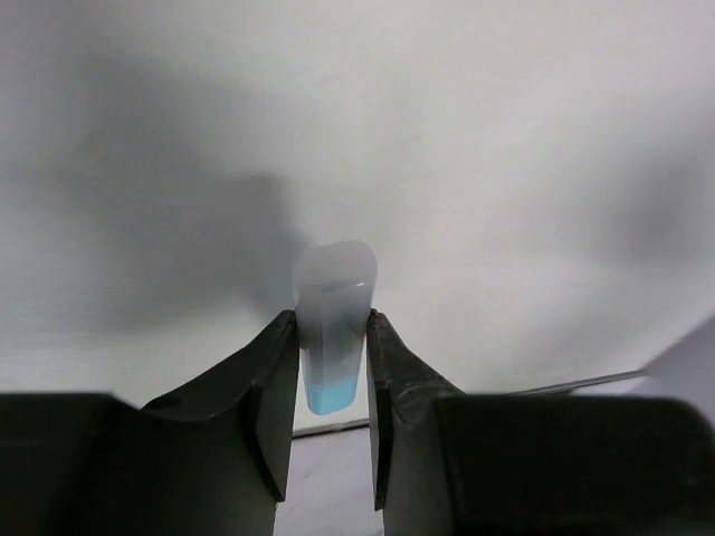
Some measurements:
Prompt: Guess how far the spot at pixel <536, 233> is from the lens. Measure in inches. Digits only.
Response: 9.1

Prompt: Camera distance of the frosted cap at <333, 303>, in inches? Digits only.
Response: 5.1

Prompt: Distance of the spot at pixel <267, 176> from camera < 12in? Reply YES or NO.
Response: YES.

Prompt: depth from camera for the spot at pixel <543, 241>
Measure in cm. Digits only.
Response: 24.0

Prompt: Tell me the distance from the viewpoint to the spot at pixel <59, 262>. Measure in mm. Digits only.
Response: 140

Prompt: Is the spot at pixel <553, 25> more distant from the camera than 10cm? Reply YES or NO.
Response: YES.

